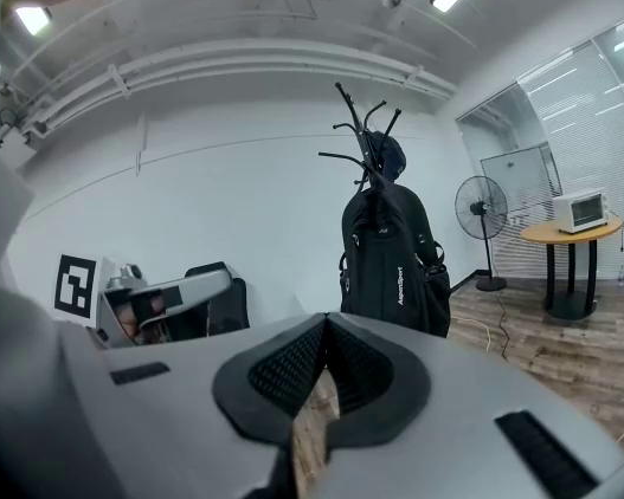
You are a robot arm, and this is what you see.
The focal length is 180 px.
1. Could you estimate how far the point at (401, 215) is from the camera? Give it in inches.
18.2
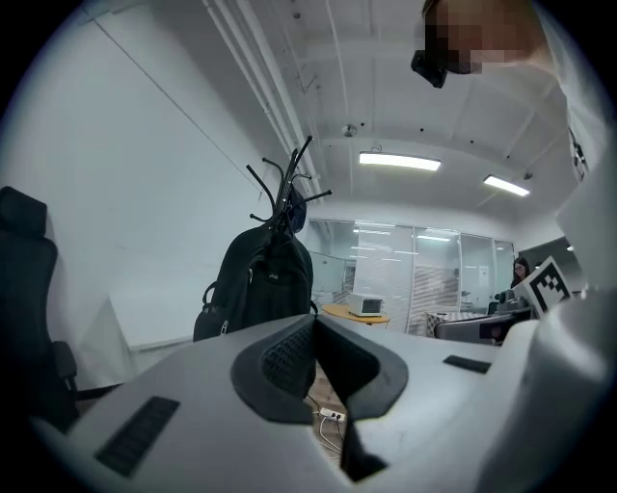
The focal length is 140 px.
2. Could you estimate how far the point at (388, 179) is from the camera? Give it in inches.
108.1
